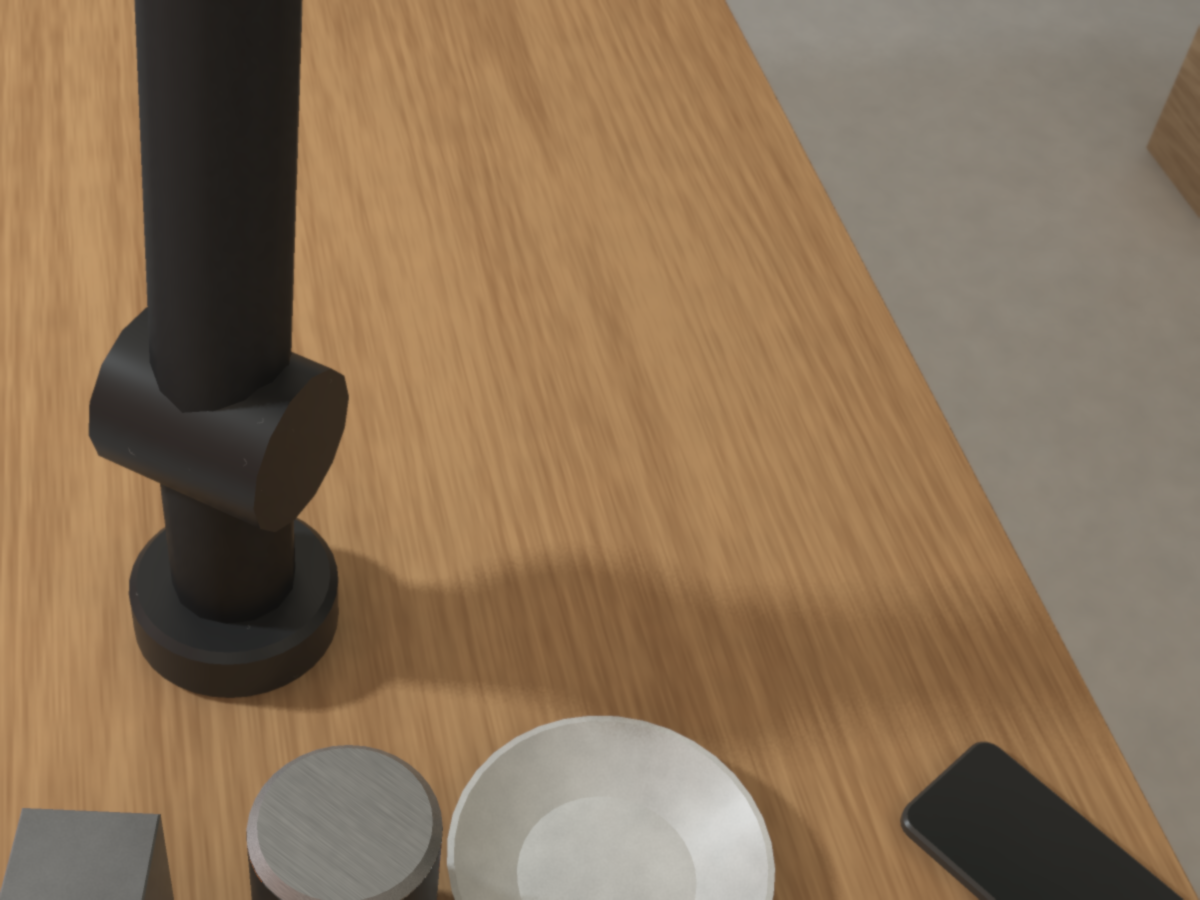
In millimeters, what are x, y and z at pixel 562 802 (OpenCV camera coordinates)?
(-17, 164, 755)

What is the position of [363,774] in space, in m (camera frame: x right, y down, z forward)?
(-0.092, 0.126, 0.632)

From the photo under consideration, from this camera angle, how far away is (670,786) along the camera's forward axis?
0.760 meters

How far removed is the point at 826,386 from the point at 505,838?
0.370 meters

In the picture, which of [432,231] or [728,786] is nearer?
[728,786]

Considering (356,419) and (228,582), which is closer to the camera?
(228,582)

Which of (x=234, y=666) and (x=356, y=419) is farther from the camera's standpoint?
(x=356, y=419)

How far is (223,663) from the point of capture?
2.474ft

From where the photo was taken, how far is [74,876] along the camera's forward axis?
2.054ft

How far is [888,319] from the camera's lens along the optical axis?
102.6 centimetres

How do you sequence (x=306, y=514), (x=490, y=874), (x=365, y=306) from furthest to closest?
(x=365, y=306)
(x=306, y=514)
(x=490, y=874)

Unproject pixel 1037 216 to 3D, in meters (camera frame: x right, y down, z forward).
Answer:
(0.726, -0.388, 2.696)

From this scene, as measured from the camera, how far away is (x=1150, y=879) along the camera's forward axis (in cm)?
75.8

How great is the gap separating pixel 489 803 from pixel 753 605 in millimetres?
193

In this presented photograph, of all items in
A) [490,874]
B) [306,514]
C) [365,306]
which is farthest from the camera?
[365,306]

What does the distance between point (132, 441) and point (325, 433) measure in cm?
8.2

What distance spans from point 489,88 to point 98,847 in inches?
26.38

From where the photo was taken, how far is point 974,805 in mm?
775

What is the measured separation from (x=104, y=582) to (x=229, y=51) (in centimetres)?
35.0

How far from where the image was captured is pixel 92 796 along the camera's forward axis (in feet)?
2.409

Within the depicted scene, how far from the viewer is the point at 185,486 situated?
2.252 ft

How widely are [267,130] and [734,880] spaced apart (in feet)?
1.258

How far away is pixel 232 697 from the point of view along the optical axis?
774 mm
